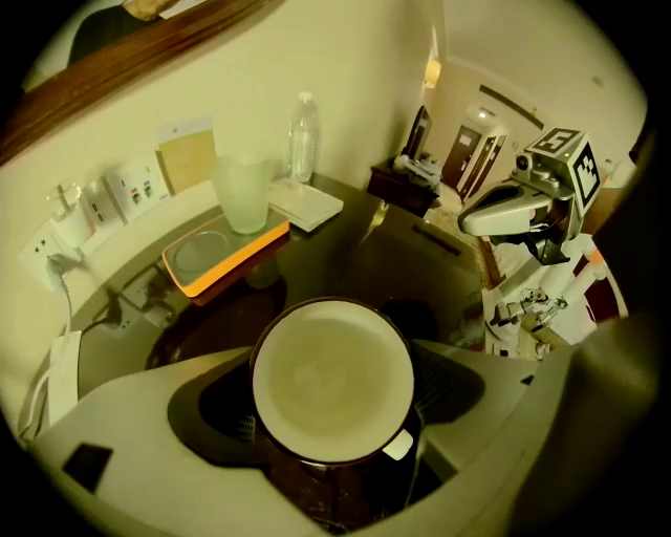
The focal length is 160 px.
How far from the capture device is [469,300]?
217 millimetres

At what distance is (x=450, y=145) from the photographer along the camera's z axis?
2597 millimetres

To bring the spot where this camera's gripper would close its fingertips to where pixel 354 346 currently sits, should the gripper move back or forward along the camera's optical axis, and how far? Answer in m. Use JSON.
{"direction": "back", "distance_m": 0.024}

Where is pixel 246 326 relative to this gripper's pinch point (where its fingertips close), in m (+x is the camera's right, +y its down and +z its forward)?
(-0.097, 0.012, 0.042)

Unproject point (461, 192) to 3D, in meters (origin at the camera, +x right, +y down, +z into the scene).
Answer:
(3.763, -2.090, 3.502)

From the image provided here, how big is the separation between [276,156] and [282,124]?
0.282ft

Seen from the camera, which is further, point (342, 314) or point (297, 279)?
point (297, 279)

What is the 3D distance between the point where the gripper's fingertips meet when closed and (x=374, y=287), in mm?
117

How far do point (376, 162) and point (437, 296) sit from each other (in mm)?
1196

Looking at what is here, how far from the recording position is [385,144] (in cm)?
100.3

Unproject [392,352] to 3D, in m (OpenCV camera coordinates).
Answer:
(0.037, 0.052, 0.084)

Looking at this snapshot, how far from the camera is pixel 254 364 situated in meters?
0.068

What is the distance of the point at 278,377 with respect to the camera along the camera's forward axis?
68 millimetres

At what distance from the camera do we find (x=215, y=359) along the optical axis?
2.47 inches

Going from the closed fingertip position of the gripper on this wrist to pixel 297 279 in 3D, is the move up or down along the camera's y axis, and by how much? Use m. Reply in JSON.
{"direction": "up", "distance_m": 0.035}

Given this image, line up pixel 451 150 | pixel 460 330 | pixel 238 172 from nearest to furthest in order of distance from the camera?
pixel 238 172 < pixel 460 330 < pixel 451 150

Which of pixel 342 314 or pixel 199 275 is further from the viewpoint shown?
pixel 199 275

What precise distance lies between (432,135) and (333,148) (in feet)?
12.103

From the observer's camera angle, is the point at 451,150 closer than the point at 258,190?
No

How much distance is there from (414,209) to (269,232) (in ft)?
3.608

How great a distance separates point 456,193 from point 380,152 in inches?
173.39

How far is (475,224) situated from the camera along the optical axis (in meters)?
0.133

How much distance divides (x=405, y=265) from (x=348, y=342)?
205 mm

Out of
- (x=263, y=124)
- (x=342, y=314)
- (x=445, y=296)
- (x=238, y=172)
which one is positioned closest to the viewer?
(x=342, y=314)

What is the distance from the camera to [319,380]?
70 millimetres

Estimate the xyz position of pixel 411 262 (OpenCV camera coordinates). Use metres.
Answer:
(0.142, -0.005, 0.257)

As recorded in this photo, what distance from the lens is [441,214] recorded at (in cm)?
245.9
